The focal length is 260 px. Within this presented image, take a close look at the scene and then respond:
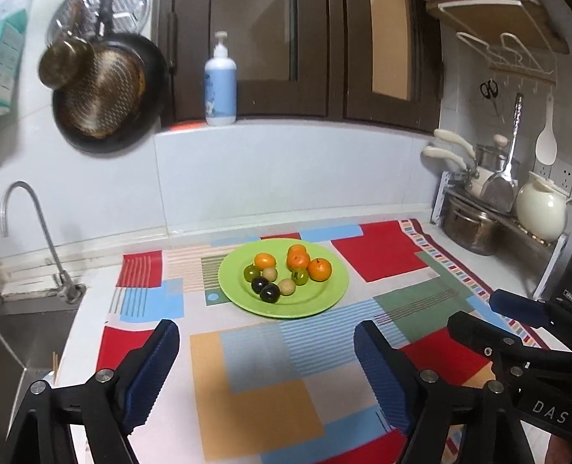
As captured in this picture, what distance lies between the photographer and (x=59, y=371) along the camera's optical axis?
215 mm

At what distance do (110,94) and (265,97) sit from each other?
310mm

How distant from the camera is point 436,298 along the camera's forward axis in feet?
1.324

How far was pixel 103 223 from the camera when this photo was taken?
1.406 ft

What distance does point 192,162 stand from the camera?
0.444 m

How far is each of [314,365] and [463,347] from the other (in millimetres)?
240

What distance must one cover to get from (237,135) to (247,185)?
0.103m

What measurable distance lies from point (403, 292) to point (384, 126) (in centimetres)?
42.2

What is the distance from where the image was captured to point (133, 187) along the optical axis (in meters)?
0.423

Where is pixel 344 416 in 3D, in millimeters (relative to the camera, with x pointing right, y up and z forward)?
(68, -197, 224)

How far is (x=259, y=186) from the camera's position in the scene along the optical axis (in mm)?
511

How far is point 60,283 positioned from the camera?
34.2 centimetres

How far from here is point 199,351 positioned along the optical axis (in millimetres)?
297

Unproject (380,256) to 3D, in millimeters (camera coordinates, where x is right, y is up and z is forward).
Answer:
(201, -48, 522)

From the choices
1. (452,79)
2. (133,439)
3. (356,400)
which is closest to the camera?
(133,439)

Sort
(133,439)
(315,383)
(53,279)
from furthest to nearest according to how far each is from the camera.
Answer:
(53,279) > (315,383) > (133,439)

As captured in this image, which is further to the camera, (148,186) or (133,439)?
(148,186)

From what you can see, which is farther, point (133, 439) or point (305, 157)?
point (305, 157)

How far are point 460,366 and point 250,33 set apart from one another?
70.4 cm

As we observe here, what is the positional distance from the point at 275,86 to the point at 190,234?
1.173 ft

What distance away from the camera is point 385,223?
631 mm

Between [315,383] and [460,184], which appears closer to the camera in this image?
[315,383]

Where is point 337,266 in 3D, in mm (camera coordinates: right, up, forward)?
(92, -61, 451)
